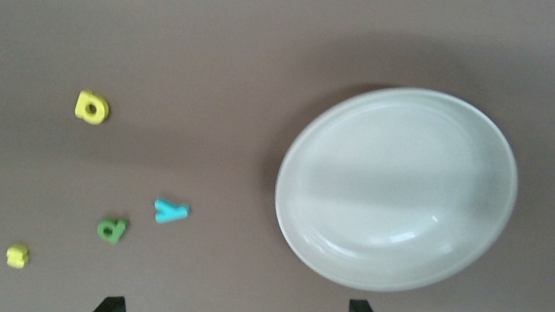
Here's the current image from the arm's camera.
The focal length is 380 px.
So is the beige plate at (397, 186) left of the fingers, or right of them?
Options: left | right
right
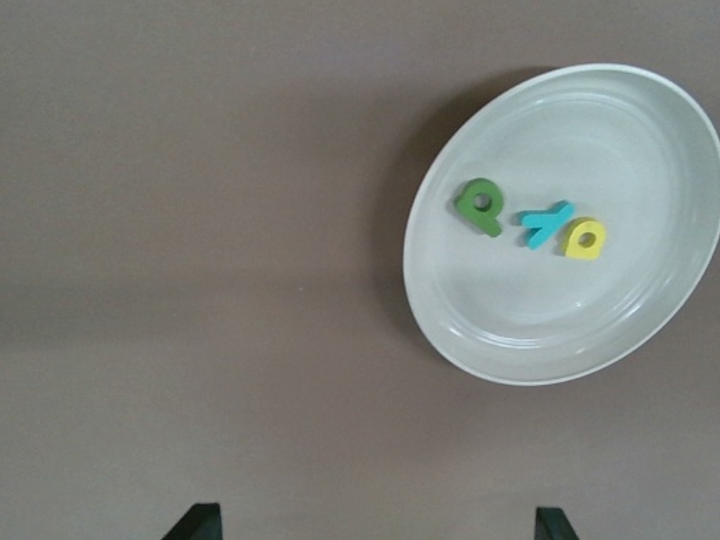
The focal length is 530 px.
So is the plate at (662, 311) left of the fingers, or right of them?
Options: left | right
right
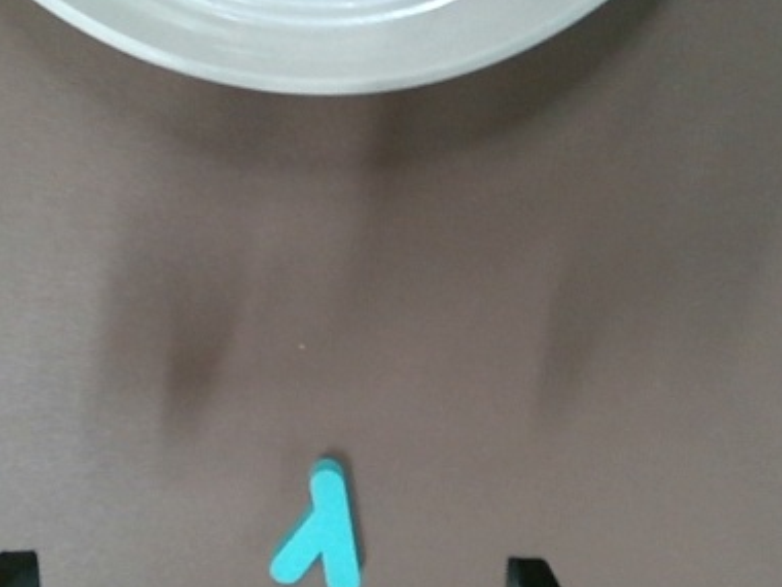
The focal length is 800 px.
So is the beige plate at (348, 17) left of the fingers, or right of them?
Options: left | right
right
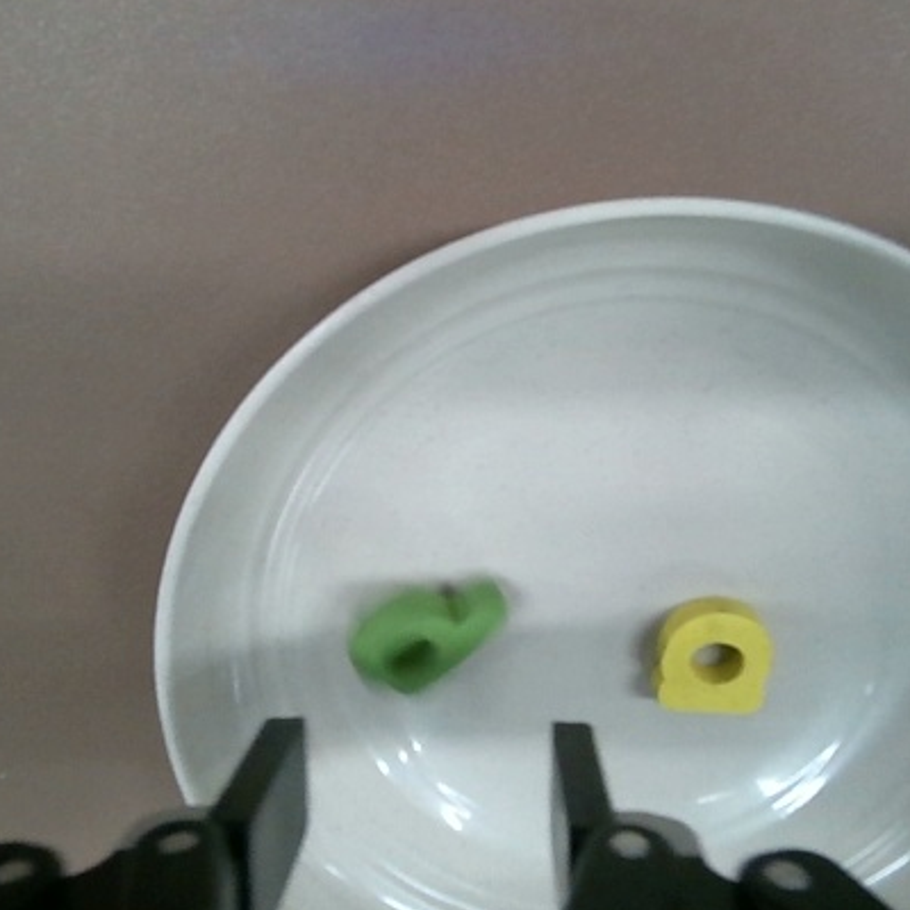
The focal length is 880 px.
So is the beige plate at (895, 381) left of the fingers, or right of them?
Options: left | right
right
